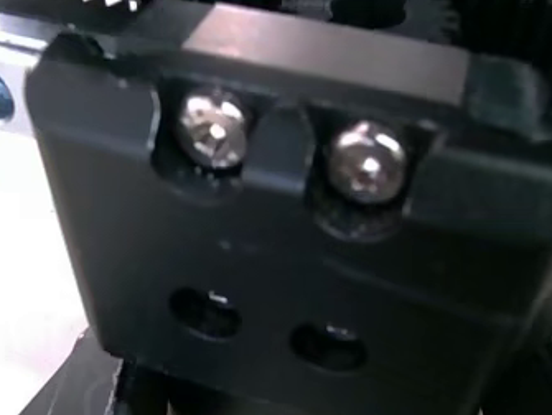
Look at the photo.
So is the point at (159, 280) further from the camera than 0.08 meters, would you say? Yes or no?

no

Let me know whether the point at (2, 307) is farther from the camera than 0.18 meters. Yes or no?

no

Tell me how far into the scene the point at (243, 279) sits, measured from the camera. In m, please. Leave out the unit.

0.050

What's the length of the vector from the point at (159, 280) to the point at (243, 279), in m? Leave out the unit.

0.007

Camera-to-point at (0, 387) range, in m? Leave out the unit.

0.097

